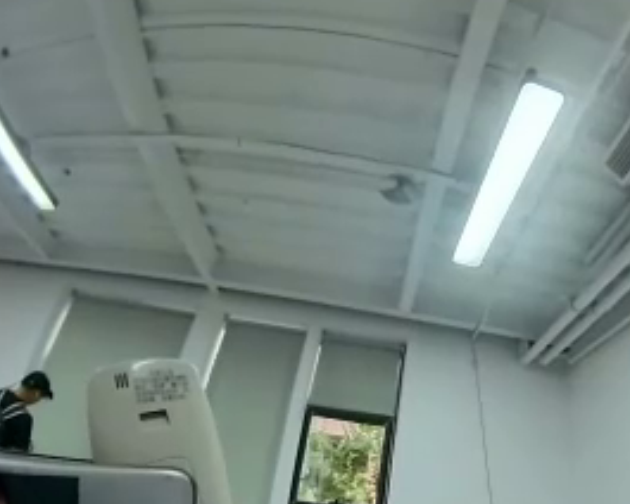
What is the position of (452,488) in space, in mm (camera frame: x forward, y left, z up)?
(2624, -1156, -2140)

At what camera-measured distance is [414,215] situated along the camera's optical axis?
9.408ft

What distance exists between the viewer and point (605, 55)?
1.50 metres

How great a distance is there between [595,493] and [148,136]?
453.6 cm

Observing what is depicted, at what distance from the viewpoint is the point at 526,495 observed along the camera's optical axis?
241.1cm

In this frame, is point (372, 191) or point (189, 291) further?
point (189, 291)

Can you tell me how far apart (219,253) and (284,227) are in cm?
95.5

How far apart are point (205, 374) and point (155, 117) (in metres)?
2.40

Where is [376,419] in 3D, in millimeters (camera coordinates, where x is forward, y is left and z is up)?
(3340, -560, -1677)

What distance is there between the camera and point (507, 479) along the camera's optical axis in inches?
100.45

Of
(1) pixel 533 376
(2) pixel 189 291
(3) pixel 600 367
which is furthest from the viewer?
(2) pixel 189 291

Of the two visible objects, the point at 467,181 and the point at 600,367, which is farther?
the point at 600,367

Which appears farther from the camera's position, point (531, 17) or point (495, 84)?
point (495, 84)

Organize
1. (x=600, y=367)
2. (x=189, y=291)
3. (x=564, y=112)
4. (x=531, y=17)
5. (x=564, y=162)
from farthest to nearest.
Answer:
(x=189, y=291), (x=600, y=367), (x=564, y=162), (x=564, y=112), (x=531, y=17)

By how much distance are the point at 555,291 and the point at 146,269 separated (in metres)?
4.34

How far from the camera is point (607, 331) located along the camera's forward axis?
2483 mm

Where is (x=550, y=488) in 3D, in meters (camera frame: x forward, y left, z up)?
(2.394, -2.140, -2.212)

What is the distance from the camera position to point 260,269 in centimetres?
398.4

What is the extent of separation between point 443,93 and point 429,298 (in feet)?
6.96

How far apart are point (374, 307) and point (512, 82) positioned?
7.911 ft

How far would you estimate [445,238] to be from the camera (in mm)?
2930

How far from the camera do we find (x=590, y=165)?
6.454ft

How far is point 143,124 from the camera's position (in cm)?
266.1
